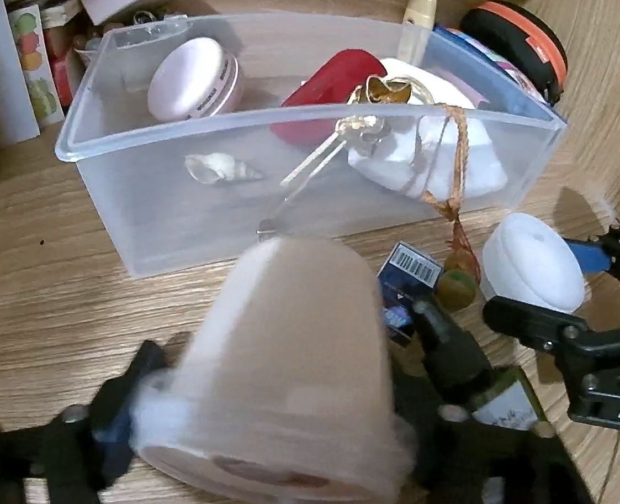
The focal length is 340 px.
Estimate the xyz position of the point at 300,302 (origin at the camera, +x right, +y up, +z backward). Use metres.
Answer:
(-0.002, -0.012, -0.079)

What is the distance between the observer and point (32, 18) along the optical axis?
0.133m

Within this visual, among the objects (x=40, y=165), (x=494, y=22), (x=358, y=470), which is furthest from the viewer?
(x=494, y=22)

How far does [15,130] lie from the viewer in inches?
7.06

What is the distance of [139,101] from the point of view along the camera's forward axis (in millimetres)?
192

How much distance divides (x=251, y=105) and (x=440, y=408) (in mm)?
237

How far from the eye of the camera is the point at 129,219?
0.109 m

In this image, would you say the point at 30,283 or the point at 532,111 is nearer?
the point at 30,283

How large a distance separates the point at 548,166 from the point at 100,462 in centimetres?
40.9

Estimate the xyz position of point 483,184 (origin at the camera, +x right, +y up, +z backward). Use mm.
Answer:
(105, 40, -181)

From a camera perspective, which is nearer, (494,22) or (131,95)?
(131,95)

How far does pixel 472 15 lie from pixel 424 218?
349 mm

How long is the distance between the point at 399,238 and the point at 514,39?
1.049 ft

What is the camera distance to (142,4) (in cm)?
20.2

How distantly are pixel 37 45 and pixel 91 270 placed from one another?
0.184 meters

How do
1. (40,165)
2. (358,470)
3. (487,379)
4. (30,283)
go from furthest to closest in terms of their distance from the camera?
(40,165)
(30,283)
(487,379)
(358,470)

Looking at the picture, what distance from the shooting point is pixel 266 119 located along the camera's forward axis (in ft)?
0.315

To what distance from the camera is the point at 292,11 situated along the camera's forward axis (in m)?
0.309

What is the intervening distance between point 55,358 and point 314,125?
135 mm

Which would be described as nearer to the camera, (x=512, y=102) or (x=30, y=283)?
(x=30, y=283)

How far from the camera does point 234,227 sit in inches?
5.30

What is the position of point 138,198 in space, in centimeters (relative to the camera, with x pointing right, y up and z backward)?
(-5.7, 1.8, -10.3)

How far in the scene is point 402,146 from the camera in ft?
0.427
